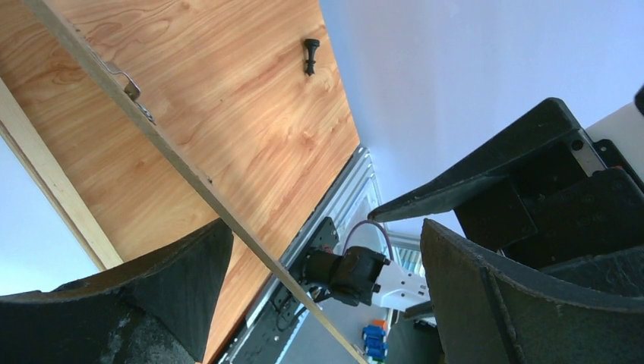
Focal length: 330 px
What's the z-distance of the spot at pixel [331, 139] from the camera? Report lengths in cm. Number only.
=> 63.8
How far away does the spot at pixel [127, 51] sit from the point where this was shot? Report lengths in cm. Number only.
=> 31.6
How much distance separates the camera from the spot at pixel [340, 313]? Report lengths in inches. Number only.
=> 28.9
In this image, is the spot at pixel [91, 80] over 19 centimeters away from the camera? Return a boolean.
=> true
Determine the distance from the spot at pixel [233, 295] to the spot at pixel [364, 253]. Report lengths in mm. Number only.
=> 208
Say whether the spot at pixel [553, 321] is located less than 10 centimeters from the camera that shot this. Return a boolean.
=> true
